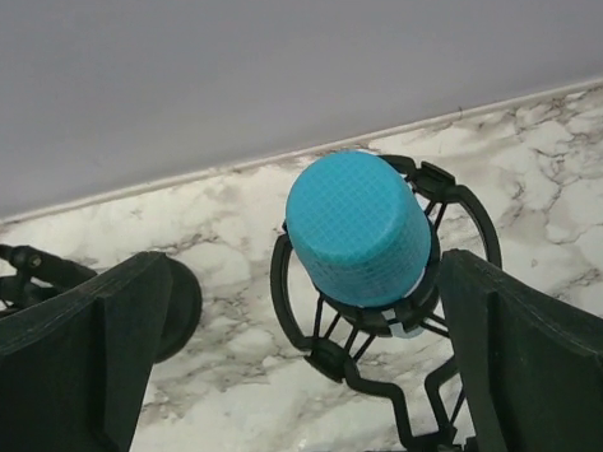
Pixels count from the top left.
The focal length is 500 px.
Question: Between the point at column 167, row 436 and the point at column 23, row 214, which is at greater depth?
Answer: The point at column 23, row 214

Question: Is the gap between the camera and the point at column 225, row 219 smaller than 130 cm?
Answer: Yes

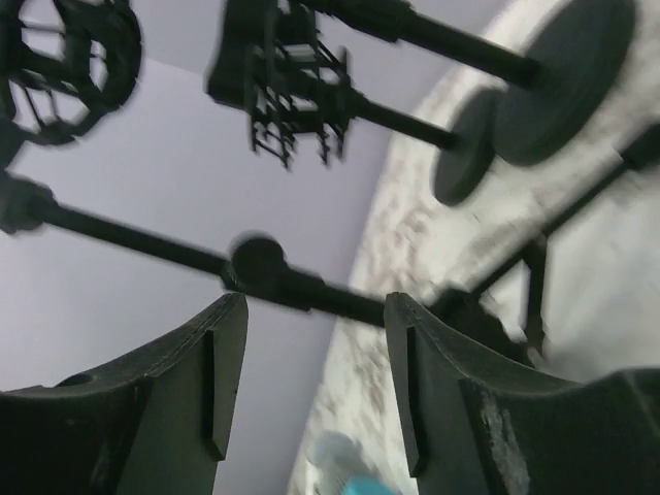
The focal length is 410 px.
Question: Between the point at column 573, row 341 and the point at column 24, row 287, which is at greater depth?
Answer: The point at column 24, row 287

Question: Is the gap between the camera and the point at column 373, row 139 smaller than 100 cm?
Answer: Yes

